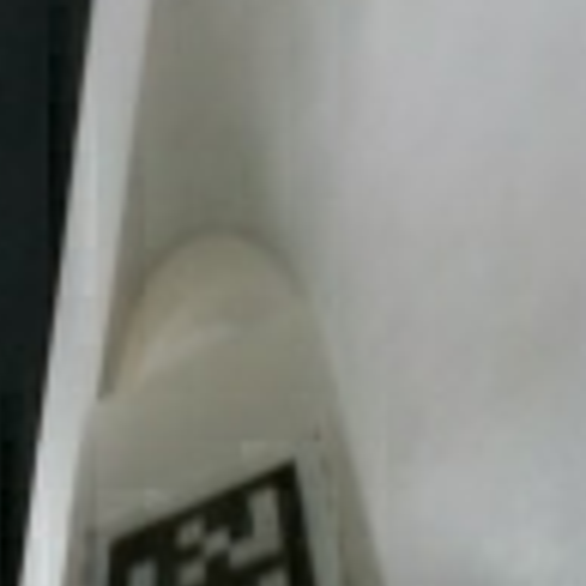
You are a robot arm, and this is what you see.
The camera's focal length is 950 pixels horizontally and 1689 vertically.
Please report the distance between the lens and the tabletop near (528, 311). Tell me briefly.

5.8 inches, roughly.

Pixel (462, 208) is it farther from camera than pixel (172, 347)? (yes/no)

yes

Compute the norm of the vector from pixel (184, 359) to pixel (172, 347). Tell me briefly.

About 0.2 inches, straight-line.

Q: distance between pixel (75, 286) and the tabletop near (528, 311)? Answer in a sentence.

My estimate is 2.7 inches.

